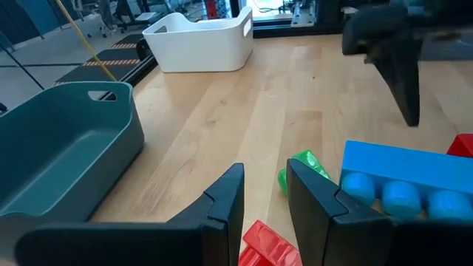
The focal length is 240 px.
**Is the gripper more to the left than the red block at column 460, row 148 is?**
Yes

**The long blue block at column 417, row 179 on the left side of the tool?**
No

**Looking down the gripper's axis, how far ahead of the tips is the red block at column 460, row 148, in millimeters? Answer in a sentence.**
Moving straight along its axis, the tool tip reaches the level of the red block at column 460, row 148 after 100 mm.

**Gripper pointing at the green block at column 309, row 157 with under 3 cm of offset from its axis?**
No

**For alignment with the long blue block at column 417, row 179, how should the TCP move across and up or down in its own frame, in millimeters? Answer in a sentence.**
Aligning the claw with the long blue block at column 417, row 179 in the end effector's frame takes 131 mm to the right and 41 mm down.

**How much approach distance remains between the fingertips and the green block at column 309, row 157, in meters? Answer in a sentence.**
Projected onto the approach axis, the distance from the fingertips to the green block at column 309, row 157 comes to 0.100 m.

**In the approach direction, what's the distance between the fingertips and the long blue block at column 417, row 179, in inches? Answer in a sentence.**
The remaining forward travel before the fingers are even with the long blue block at column 417, row 179 is 2.7 in.

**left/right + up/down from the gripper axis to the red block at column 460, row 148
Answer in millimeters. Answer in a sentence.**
To center the red block at column 460, row 148 on the tool axis, the gripper moves 189 mm to the right and 29 mm down.

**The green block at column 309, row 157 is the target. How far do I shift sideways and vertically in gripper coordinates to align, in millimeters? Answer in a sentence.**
The alignment correction needed for the green block at column 309, row 157 in gripper coordinates is 53 mm to the right and 37 mm down.

